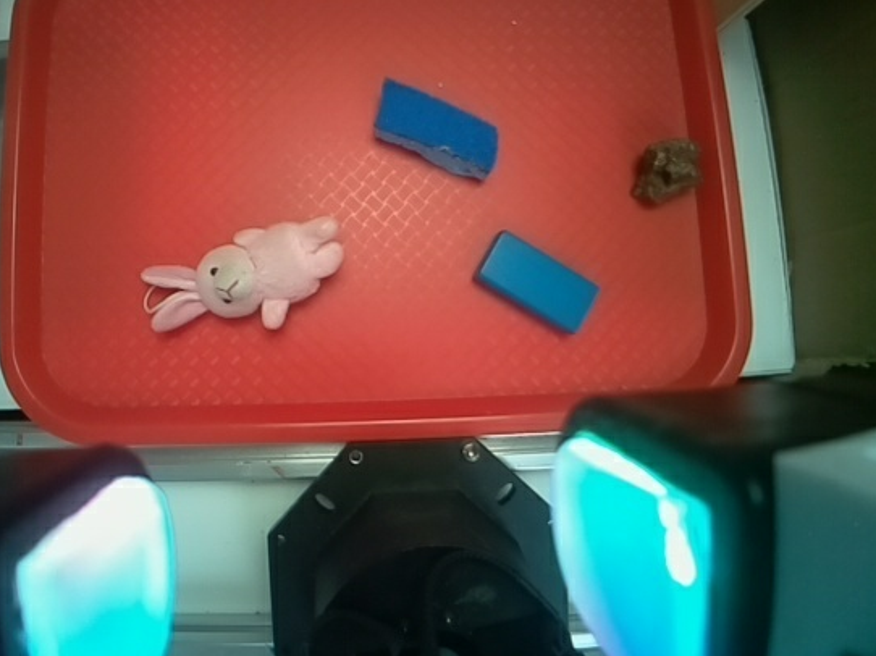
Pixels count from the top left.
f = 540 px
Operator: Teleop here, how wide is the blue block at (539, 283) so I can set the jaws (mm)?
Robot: 32 millimetres
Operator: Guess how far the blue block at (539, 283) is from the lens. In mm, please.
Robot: 291 millimetres
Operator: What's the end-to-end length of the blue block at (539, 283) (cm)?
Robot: 6.6 centimetres
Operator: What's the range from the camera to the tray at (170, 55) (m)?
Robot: 0.315 metres
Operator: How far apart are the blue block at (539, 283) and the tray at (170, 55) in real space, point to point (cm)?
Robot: 25.4 centimetres
